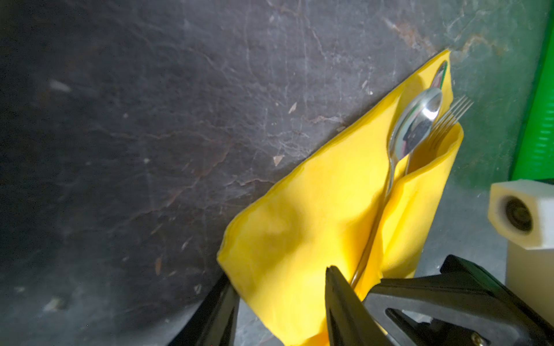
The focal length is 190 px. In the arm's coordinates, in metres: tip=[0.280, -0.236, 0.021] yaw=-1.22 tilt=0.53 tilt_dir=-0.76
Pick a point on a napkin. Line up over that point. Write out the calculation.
Napkin: pixel (299, 224)
Going straight down, the gripper lands at: (273, 272)
Gap right in the picture ≈ 0.016 m
Gap up in the picture ≈ 0.020 m
Picture right, in the arm's axes = (cos(yaw), sin(yaw)) = (cos(-1.22), sin(-1.22)) = (0.344, -0.939)
Picture up, in the arm's axes = (-sin(yaw), cos(yaw)) = (0.939, 0.344)
Move = gap right × picture right + gap up × picture up = 0.016 × (0.344, -0.939) + 0.020 × (0.939, 0.344) = (0.024, -0.008) m
Target = tip + move = (0.280, -0.236) + (0.024, -0.008) = (0.304, -0.244) m
Length of the move = √(0.024² + (-0.008)²) = 0.025 m
Lined up before moving (within 0.02 m)? 0.025 ≥ 0.02, so no
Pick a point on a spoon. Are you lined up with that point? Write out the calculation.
Spoon: pixel (416, 125)
Going straight down, the gripper lands at: (273, 272)
Gap right in the picture ≈ 0.097 m
Gap up in the picture ≈ 0.066 m
Picture right, in the arm's axes = (cos(yaw), sin(yaw)) = (cos(-1.22), sin(-1.22)) = (0.344, -0.939)
Picture up, in the arm's axes = (-sin(yaw), cos(yaw)) = (0.939, 0.344)
Move = gap right × picture right + gap up × picture up = 0.097 × (0.344, -0.939) + 0.066 × (0.939, 0.344) = (0.095, -0.068) m
Target = tip + move = (0.280, -0.236) + (0.095, -0.068) = (0.375, -0.304) m
Length of the move = √(0.095² + (-0.068)²) = 0.117 m
Lined up (within 0.02 m)? 0.117 ≥ 0.02, so no
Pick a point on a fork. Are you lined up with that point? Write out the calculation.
Fork: pixel (446, 120)
Going straight down, the gripper lands at: (273, 272)
Gap right in the picture ≈ 0.151 m
Gap up in the picture ≈ 0.068 m
Picture right, in the arm's axes = (cos(yaw), sin(yaw)) = (cos(-1.22), sin(-1.22)) = (0.344, -0.939)
Picture up, in the arm's axes = (-sin(yaw), cos(yaw)) = (0.939, 0.344)
Move = gap right × picture right + gap up × picture up = 0.151 × (0.344, -0.939) + 0.068 × (0.939, 0.344) = (0.116, -0.118) m
Target = tip + move = (0.280, -0.236) + (0.116, -0.118) = (0.396, -0.354) m
Length of the move = √(0.116² + (-0.118)²) = 0.165 m
Lined up (within 0.02 m)? 0.165 ≥ 0.02, so no
